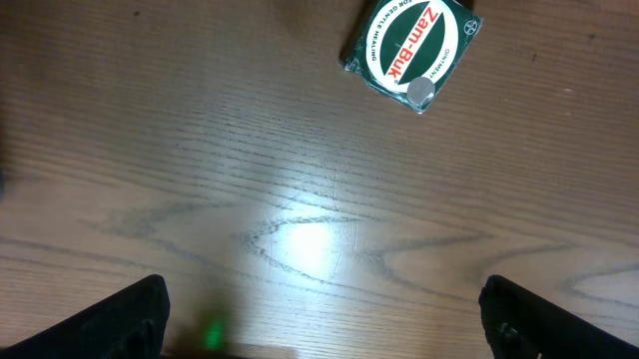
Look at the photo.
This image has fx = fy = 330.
the green Zam-Buk tin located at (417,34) depth along approach from fingertips ... 13.5 cm
the green Zam-Buk tin vert. offset from the gripper axis, wrist cam ... Up by 6.6 cm
the green Zam-Buk tin left or right of hand ... Right
